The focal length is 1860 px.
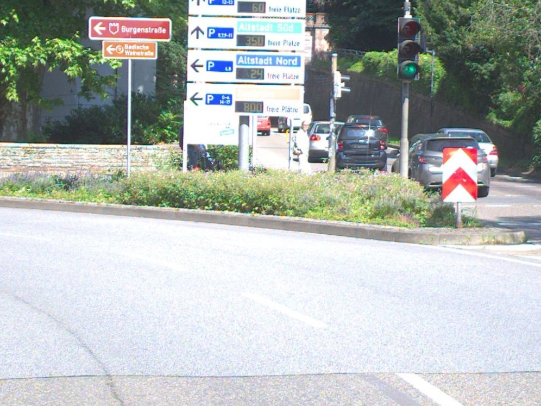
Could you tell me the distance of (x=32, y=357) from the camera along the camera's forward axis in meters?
12.5

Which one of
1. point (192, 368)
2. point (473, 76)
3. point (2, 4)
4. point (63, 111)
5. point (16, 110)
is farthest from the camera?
point (473, 76)

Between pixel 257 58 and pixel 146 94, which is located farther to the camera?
pixel 146 94

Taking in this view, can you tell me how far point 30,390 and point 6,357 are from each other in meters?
1.65

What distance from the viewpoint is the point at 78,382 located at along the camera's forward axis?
36.3 feet

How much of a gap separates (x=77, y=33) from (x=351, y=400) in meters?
43.5

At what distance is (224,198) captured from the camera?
31063mm

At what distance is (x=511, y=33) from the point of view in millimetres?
57201

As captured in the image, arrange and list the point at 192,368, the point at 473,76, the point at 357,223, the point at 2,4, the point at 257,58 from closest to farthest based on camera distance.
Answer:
1. the point at 192,368
2. the point at 357,223
3. the point at 257,58
4. the point at 2,4
5. the point at 473,76

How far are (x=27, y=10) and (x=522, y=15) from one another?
51.6 feet

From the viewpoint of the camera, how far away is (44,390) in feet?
35.5

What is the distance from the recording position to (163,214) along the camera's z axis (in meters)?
31.6

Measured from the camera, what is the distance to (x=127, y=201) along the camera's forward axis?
32.7m

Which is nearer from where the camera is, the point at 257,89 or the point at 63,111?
the point at 257,89

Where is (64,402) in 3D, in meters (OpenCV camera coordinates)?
(-1.15, 1.11, 10.41)

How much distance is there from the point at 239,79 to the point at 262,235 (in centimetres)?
750

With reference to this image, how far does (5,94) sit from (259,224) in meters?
32.2

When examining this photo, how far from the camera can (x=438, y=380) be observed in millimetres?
11244

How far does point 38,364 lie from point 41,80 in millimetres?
44125

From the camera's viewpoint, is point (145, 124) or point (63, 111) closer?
point (145, 124)

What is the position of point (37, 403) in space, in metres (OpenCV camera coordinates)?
(-1.29, 1.09, 10.30)

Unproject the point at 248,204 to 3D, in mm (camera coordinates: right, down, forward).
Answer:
(-360, 25, 30728)

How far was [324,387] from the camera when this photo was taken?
35.6 ft
